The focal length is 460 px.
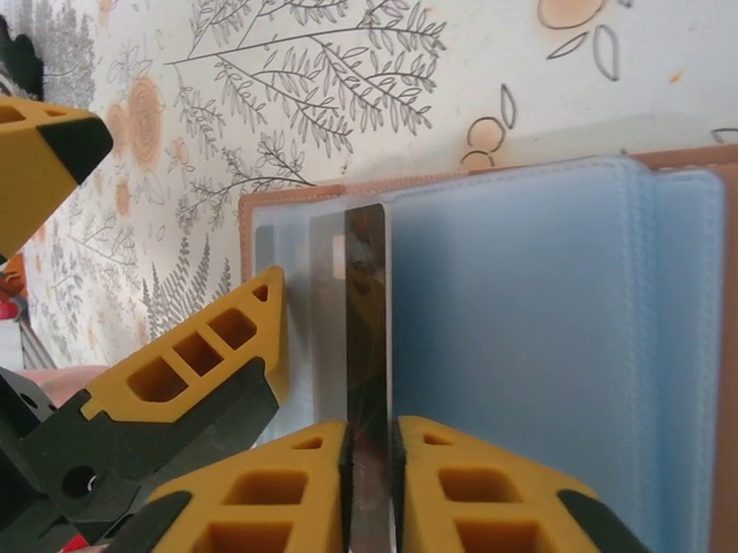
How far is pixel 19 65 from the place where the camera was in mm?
354

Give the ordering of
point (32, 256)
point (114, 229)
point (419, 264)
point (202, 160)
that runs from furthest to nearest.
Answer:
point (32, 256)
point (114, 229)
point (202, 160)
point (419, 264)

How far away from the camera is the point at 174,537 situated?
54 millimetres

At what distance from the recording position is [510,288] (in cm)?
9.1

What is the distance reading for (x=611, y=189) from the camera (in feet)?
0.24

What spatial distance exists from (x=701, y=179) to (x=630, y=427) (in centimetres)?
4.2

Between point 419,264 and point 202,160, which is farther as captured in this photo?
point 202,160

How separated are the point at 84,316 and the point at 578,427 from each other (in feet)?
1.25

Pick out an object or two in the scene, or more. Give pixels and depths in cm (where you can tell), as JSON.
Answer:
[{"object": "thin dark credit card", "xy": [367, 312]}, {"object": "blue-grey sleeves", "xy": [519, 324], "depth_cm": 9.0}]

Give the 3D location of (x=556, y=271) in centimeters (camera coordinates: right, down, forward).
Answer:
(3.4, -0.1, 8.3)

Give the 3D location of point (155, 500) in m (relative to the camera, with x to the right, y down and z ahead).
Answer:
(-0.029, 0.031, 0.061)

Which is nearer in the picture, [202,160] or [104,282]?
[202,160]

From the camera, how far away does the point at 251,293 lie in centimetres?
12.9

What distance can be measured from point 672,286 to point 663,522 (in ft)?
0.14

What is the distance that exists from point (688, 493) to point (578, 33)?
0.08 metres

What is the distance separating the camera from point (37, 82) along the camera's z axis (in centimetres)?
35.6

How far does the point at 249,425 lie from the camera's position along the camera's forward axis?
124 mm

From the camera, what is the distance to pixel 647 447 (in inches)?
2.99
